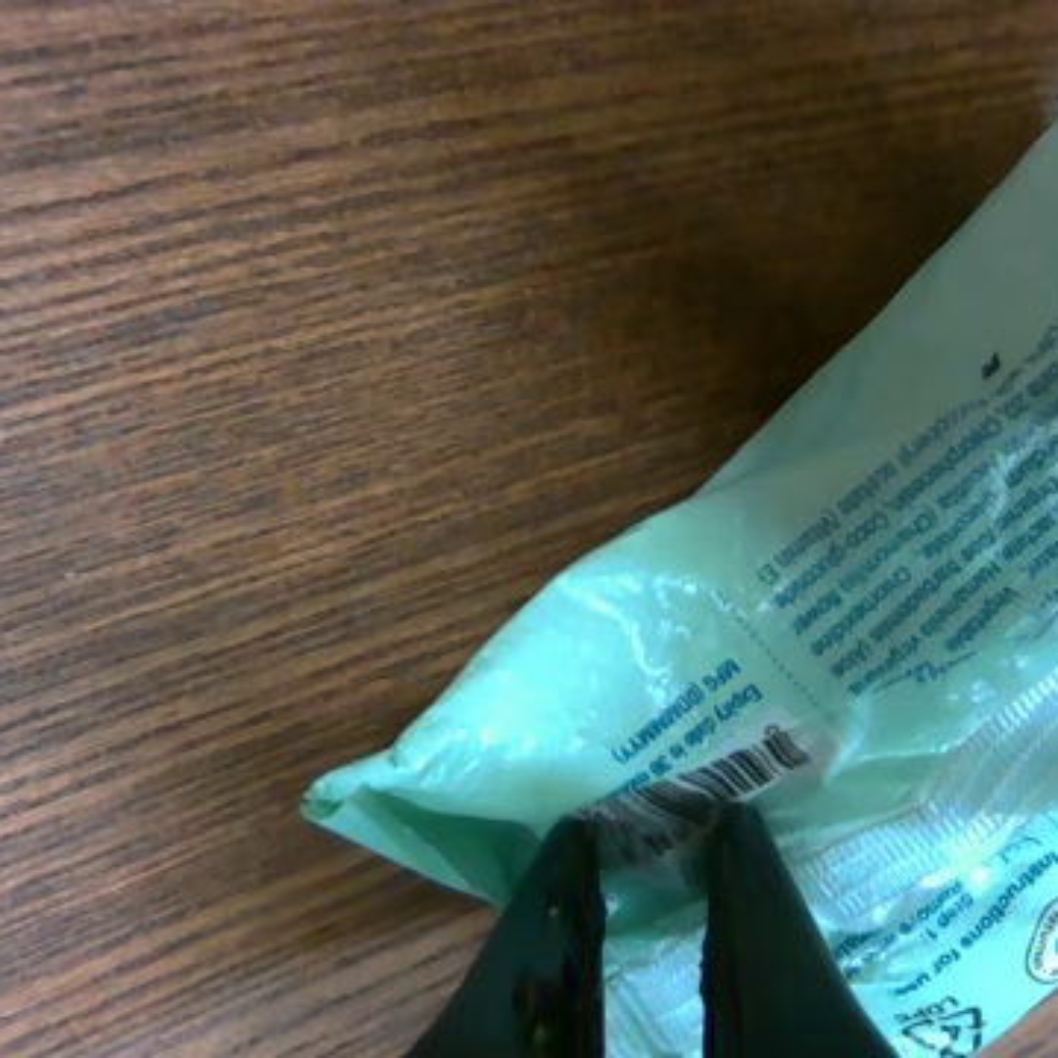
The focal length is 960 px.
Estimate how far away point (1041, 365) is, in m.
0.076
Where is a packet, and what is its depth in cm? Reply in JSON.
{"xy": [988, 633], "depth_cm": 8.3}
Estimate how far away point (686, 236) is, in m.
0.095
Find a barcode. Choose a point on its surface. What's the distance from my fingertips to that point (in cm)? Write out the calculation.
Where the fingertips would meet: at (646, 868), depth ≈ 9.5 cm
Barcode: at (656, 809), depth ≈ 8.5 cm
Forward = object depth - fingertip depth = 8.5 - 9.5 = -1.0 cm
Right of the fingertips ≈ 0.1 cm
Down from the fingertips ≈ -0.9 cm
Distance = √(forward² + right² + down²) = √((-1.0)² + 0.1² + (-0.9)²) = 1.3 cm
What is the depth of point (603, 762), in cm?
8.1
